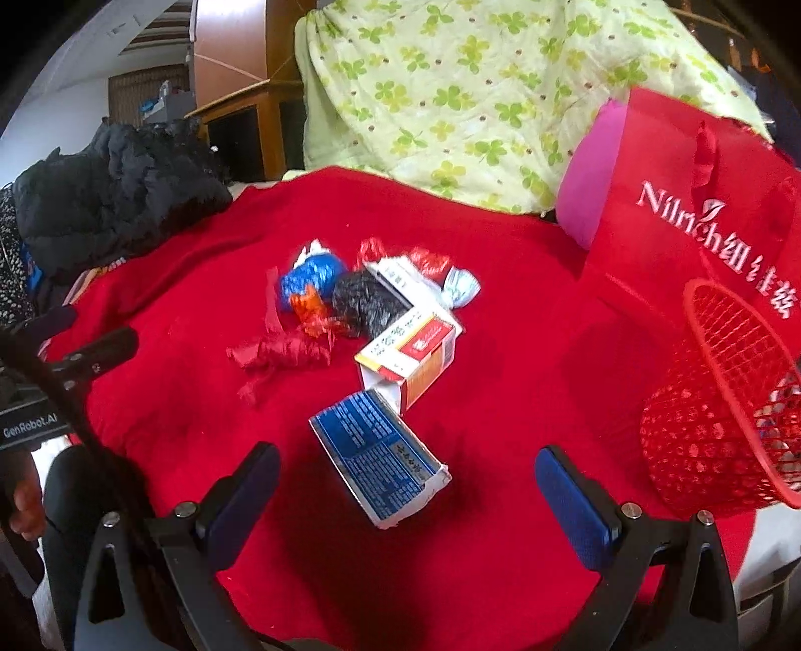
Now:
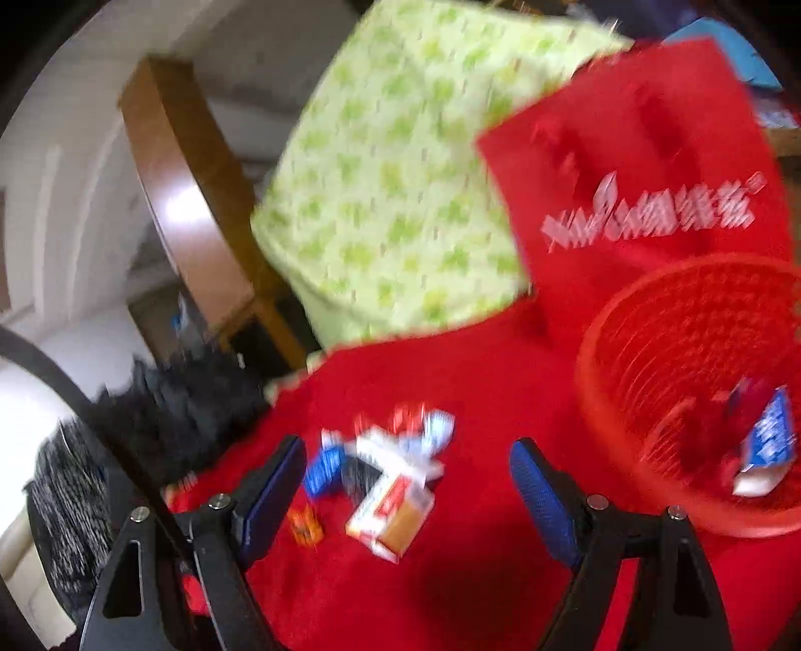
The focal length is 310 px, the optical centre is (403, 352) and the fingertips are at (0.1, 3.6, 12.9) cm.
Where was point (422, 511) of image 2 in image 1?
[444, 364]
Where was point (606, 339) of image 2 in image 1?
[698, 303]
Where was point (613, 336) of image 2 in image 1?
[703, 306]
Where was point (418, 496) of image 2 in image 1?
[449, 348]
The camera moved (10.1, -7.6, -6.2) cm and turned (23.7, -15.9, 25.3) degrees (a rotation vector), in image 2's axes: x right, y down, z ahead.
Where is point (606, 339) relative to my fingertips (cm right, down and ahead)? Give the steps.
Same point in image 1: (698, 303)
Lens distortion: too large to triangulate
Depth by eye ≈ 19.0 cm
Right of the camera ≈ 14.8 cm
Down from the camera ≈ -1.0 cm
Offset = (right, down, depth) - fingertips = (14.8, -1.0, 19.0) - (0.1, 3.6, 12.9) = (14.7, -4.6, 6.1) cm
Between the fingers? no
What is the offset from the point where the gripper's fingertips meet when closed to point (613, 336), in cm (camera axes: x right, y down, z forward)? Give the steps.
Same point in image 1: (703, 306)
Lens distortion: too large to triangulate
Depth by eye ≈ 19.5 cm
Right of the camera ≈ 15.9 cm
Down from the camera ≈ -1.2 cm
Offset = (right, down, depth) - fingertips = (15.9, -1.2, 19.5) - (0.1, 3.6, 12.9) = (15.8, -4.8, 6.6) cm
Between the fingers? no
